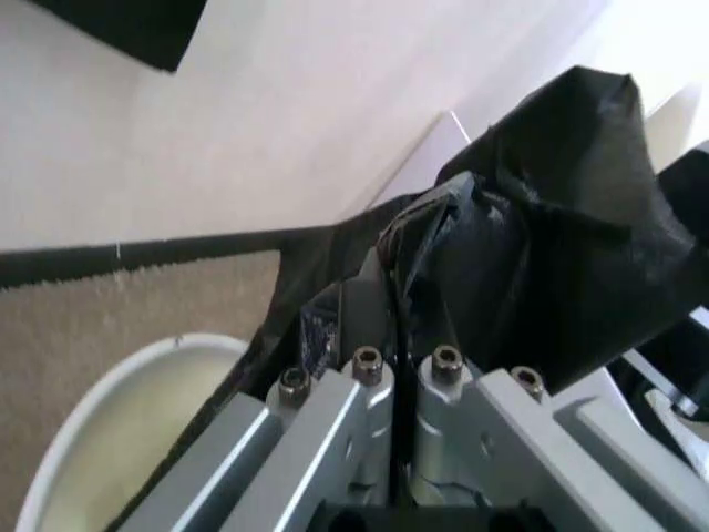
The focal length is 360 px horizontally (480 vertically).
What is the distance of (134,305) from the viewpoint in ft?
1.889

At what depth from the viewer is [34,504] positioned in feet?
0.683

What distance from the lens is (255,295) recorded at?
2.513ft

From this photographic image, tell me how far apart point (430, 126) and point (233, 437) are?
0.937 metres

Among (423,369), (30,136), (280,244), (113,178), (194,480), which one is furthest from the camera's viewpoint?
(280,244)

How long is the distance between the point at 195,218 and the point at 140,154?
16.6 cm

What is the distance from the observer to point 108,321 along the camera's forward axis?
21.07 inches

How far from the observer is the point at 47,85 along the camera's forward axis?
0.338 meters

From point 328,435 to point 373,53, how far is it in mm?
602

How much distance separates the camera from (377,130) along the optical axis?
2.562 ft

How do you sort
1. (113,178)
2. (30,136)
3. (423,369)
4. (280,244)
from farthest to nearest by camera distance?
(280,244), (113,178), (30,136), (423,369)

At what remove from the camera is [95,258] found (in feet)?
1.736

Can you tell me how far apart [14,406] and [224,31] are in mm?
415

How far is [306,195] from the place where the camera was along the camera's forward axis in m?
0.796

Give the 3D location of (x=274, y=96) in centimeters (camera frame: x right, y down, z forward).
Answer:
(-12.1, -19.3, 53.0)

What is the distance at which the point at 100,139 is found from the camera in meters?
0.408

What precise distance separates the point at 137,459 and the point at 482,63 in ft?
2.891

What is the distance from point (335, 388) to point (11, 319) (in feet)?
1.889

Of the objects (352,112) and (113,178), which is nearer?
(113,178)

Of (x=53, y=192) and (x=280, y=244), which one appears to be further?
(x=280, y=244)

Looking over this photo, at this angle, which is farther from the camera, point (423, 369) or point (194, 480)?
point (423, 369)

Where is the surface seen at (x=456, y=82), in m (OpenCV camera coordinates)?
(0.238, -0.331, 0.841)

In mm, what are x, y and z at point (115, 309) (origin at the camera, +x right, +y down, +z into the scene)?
(-375, 46, 552)
